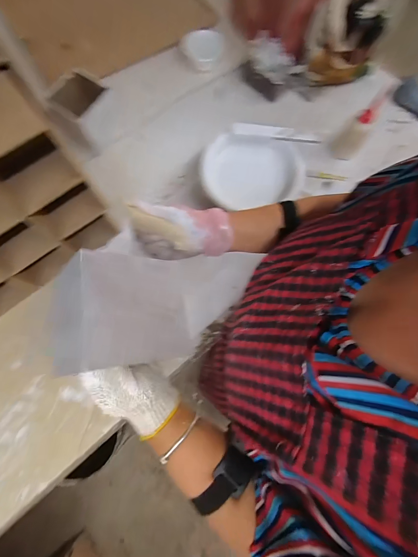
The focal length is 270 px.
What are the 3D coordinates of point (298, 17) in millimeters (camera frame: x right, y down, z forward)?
(217, -630, 660)

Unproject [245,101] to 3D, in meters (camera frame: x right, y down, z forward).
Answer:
(0.103, -0.501, 0.772)

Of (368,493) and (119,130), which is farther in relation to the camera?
(119,130)

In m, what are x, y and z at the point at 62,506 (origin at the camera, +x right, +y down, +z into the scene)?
(-0.581, 0.907, 1.089)

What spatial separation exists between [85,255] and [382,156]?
783 millimetres

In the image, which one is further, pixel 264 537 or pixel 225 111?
pixel 225 111

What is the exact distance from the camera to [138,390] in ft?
0.847

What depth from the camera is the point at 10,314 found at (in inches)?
22.73

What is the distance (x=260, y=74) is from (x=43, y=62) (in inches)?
24.62

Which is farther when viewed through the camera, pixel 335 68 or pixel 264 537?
pixel 335 68

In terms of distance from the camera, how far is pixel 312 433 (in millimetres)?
182

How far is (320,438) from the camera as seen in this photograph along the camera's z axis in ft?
0.578

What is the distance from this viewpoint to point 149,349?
26.2 cm

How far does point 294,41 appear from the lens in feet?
2.373

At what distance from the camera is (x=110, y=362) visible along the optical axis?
238 mm

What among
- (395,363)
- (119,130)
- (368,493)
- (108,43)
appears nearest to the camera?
(368,493)

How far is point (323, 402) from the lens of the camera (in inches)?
7.31

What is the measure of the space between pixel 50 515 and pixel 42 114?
1388mm

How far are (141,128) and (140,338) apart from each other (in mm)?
640

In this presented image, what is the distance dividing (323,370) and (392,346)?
4.5cm

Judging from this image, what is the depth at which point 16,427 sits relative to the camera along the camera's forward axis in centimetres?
56.0

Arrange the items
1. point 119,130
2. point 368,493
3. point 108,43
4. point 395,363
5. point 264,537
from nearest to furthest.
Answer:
point 368,493, point 395,363, point 264,537, point 119,130, point 108,43

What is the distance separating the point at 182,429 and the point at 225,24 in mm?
1090
